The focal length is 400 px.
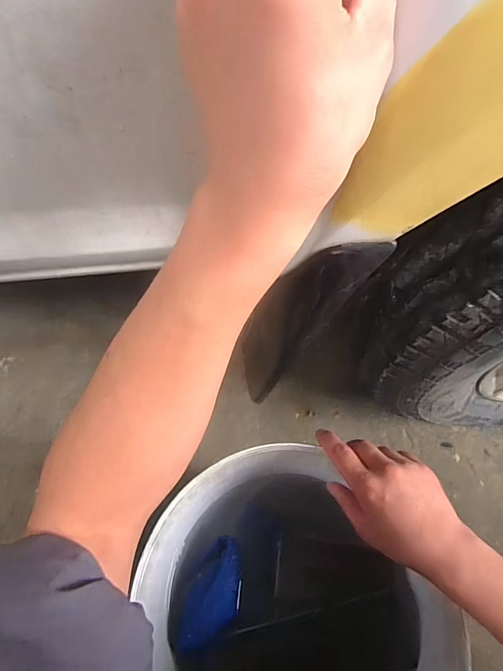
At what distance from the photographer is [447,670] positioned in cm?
37.3

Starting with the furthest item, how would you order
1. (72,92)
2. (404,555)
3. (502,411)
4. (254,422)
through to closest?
(254,422) → (502,411) → (404,555) → (72,92)

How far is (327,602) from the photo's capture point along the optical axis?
1.769 feet

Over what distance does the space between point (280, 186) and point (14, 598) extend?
0.217 m

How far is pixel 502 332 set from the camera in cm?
37.1

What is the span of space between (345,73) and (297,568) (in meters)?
0.580

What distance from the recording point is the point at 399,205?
9.24 inches

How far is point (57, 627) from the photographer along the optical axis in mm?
182

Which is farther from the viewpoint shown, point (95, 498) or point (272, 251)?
point (95, 498)

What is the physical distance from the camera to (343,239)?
268mm

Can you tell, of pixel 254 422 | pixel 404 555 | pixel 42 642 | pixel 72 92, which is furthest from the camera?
pixel 254 422

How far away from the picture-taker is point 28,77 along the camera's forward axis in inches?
8.26

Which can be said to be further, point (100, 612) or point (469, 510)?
point (469, 510)

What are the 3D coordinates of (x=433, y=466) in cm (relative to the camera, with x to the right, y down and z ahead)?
(35.4, 25.5, 78.3)

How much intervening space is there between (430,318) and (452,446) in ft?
1.685

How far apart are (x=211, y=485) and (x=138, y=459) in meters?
0.277

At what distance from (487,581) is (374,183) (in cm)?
33.0

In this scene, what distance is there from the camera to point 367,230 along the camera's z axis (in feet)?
0.848

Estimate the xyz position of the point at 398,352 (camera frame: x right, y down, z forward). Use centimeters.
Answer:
(16.5, 1.9, 45.1)

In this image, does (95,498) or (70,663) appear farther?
(95,498)

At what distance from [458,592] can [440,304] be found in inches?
9.68

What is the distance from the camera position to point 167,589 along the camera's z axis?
473mm

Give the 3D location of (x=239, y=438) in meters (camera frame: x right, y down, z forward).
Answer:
(-0.026, 0.216, 0.840)
